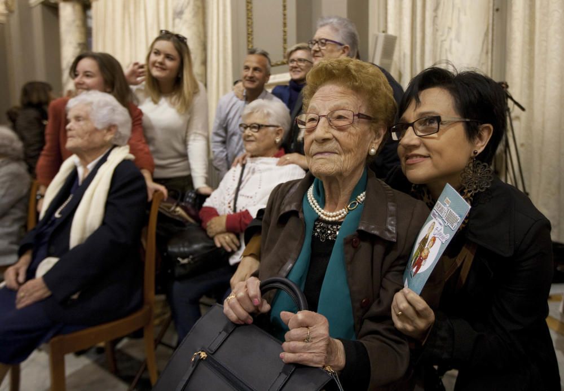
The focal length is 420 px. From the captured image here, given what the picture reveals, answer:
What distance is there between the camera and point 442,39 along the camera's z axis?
316cm

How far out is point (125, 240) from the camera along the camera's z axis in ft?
6.66

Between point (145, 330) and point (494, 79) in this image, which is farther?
point (494, 79)

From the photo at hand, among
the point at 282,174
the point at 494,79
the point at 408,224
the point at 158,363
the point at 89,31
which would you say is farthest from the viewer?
the point at 89,31

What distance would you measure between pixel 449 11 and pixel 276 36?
2.02 metres

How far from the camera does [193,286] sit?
232 cm

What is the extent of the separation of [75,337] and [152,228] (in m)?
0.61

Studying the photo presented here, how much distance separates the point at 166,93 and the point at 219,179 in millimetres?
1557

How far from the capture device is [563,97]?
288cm

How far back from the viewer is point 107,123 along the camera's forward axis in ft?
7.18

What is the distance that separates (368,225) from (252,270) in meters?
0.53

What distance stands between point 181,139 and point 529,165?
258 centimetres

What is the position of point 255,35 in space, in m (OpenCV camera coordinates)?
(-0.31, -1.83, 4.85)

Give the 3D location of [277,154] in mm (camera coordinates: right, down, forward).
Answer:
(-24, -236, 2430)

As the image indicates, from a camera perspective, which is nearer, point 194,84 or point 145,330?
point 145,330

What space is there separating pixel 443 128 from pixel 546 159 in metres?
2.20

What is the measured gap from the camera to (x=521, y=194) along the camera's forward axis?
137 centimetres

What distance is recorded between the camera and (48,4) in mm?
7918

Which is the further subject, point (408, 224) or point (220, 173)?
point (220, 173)

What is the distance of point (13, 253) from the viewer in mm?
2801

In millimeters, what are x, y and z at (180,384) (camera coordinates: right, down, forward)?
(-282, 525, 1179)

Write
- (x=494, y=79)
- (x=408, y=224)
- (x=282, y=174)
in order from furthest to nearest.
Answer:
(x=494, y=79), (x=282, y=174), (x=408, y=224)

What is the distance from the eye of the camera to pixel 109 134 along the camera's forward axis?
222 centimetres
